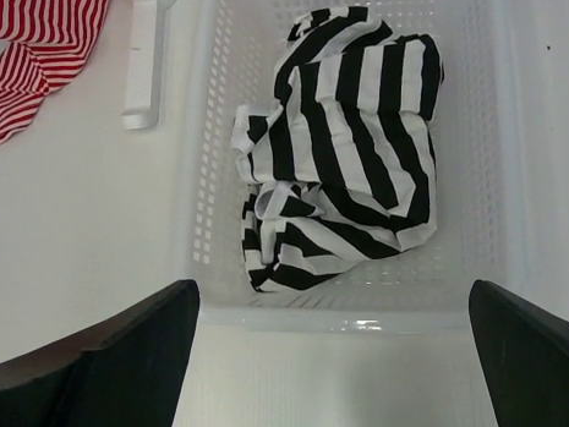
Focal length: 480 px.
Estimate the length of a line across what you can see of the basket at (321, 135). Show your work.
Actual size ≈ 26.5 cm
Endpoints: (186, 139), (519, 131)
Size in the image = √((519 - 186)² + (139 - 131)²) = 333 px
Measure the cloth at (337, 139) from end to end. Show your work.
Actual size ≈ 26.6 cm
Endpoints: (337, 7), (337, 274)
Size in the image = 274 - 7 = 267 px
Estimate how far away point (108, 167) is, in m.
0.510
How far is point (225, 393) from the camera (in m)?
0.441
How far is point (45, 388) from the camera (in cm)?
7.2
